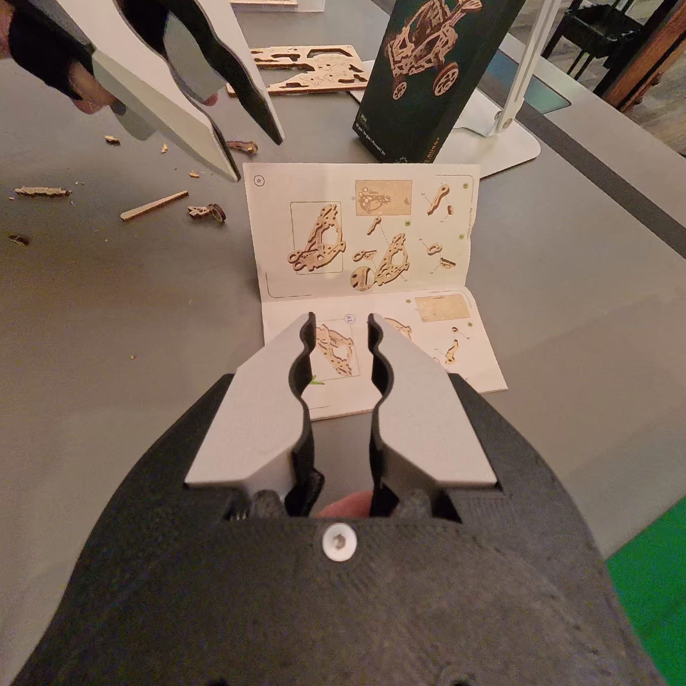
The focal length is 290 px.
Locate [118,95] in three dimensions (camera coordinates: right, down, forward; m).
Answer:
(-0.099, -0.110, 0.127)

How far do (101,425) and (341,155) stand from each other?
0.299 meters

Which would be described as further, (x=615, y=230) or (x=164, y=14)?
(x=615, y=230)

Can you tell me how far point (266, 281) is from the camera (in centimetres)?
20.3

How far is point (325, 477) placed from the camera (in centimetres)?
16.7

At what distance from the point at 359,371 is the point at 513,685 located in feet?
0.530

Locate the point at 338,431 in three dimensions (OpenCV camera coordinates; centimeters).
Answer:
(-0.3, 5.5, 17.9)

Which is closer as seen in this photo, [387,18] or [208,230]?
[208,230]

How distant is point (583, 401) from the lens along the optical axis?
211 mm

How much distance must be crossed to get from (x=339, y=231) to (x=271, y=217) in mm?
47

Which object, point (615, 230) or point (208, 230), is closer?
point (208, 230)

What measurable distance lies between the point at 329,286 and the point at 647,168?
452 millimetres

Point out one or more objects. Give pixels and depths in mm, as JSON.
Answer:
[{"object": "stick", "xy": [154, 206], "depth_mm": 227}, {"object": "booklet", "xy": [371, 241], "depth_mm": 208}, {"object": "punched-out wooden sheet", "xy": [330, 70], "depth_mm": 338}, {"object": "grey table", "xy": [111, 334], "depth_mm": 184}, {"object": "dark model box", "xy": [419, 81], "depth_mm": 228}]

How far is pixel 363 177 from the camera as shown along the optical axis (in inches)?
7.62

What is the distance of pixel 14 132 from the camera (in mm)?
242

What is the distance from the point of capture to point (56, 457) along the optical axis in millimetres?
153

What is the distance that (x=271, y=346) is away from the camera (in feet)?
0.345

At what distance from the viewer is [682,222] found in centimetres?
32.2
